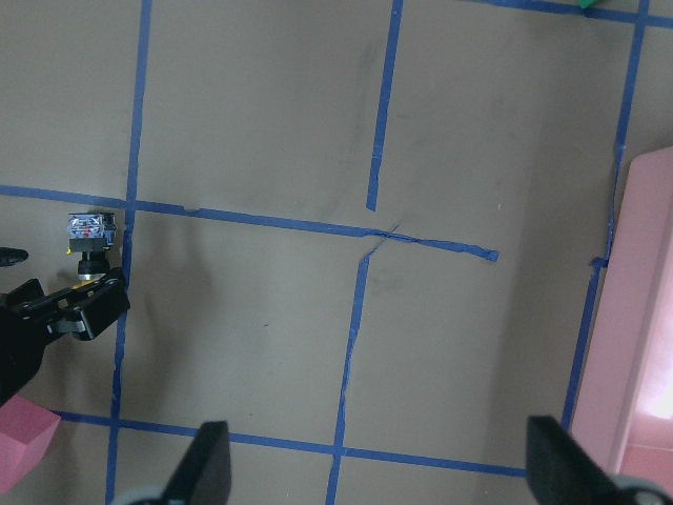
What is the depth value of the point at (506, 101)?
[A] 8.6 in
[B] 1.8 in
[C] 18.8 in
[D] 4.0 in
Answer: C
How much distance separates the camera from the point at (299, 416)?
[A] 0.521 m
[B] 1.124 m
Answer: A
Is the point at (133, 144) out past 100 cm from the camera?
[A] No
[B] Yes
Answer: A
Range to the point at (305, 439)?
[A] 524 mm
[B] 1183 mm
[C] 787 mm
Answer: A
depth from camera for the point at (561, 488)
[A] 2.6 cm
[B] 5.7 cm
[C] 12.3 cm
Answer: C
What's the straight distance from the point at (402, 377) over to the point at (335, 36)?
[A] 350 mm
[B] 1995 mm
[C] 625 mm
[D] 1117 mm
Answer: A
